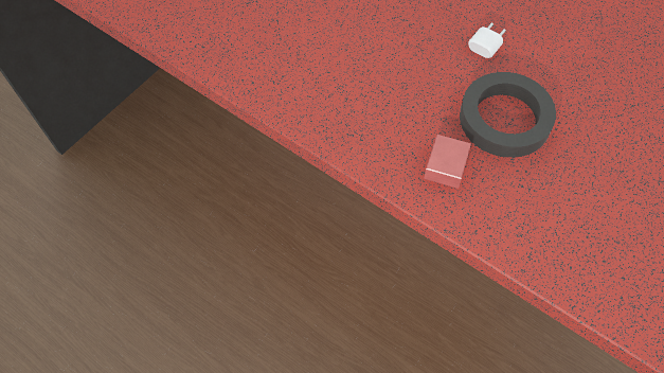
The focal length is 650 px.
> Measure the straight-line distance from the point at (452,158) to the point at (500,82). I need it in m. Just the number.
0.132
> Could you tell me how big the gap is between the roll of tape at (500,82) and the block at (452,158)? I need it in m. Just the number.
0.016
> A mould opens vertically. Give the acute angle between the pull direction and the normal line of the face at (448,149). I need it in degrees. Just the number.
0
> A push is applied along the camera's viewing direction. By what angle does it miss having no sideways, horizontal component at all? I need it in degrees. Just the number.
29
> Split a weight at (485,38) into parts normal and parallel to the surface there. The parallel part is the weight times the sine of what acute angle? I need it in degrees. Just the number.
2
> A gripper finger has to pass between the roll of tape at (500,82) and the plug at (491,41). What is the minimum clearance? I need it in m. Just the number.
0.038
